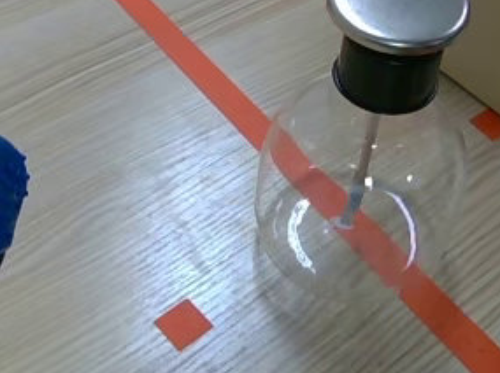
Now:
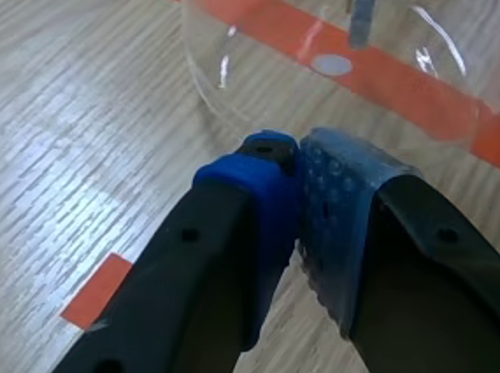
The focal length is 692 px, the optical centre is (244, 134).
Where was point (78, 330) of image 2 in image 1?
[159, 332]
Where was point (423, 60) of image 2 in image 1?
[397, 235]
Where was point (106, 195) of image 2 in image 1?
[193, 266]
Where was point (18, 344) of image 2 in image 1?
[129, 330]
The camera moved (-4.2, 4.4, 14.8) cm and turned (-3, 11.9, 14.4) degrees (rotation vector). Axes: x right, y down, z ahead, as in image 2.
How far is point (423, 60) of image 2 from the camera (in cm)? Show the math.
In image 1: (397, 235)
Lens distortion: small
Without the rotation = (397, 235) rotated by (3, -11.9, -14.4) degrees = (267, 174)
Parallax in x = 267 − 423 = -156 px
Pixels from centre = 267 − 244 = 23 px
Depth = (focal length × move right − pixels from centre × move ahead) / parallax = (692 × (-4.2) − 23 × 14.8) / (-156) = (-2906.4 − 340.4) / (-156) = -3246.8 / (-156) = 20.8 cm
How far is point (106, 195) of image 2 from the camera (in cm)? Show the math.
In image 1: (193, 266)
Lens distortion: small
Without the rotation = (193, 266) rotated by (3, -11.9, -14.4) degrees = (78, 260)
Parallax in y = 260 − 195 = 65 px
Pixels from centre = 260 − 134 = 126 px
Depth = (focal length × move down − pixels from centre × move ahead) / parallax = (692 × 4.4 − 126 × 14.8) / 65 = (3044.8 − 1864.8) / 65 = 1180 / 65 = 18.2 cm
